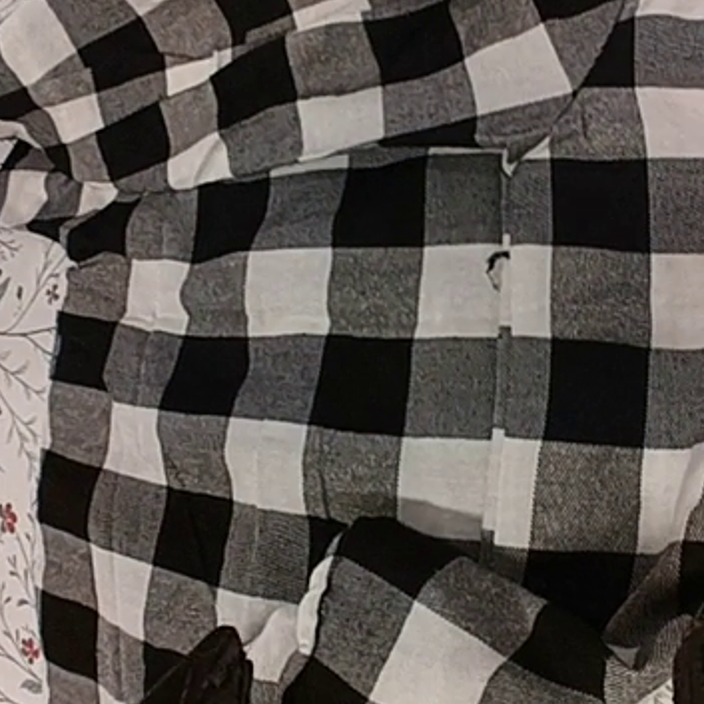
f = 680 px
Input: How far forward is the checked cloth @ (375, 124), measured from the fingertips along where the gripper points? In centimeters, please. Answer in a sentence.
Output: The gripper's remaining advance to be level with the checked cloth @ (375, 124) is 23.2 cm.
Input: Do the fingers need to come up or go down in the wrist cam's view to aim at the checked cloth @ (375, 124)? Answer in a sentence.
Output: For the jaws to point directly at the checked cloth @ (375, 124), the camera frame direction is up.
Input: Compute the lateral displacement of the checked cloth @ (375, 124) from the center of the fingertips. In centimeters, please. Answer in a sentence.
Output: I need to move sideways to line up with the checked cloth @ (375, 124), and the move is 3.3 cm left.
